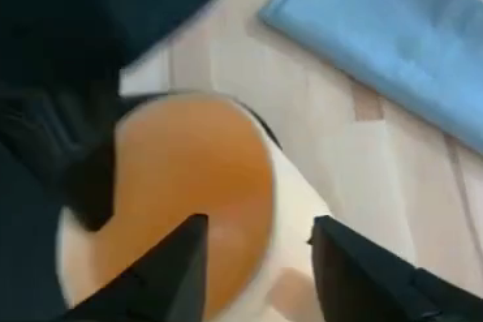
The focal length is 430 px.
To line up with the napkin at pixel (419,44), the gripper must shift right.
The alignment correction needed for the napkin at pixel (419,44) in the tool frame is 14.8 centimetres right and 2.7 centimetres up.
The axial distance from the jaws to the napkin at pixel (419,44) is 26.8 centimetres.
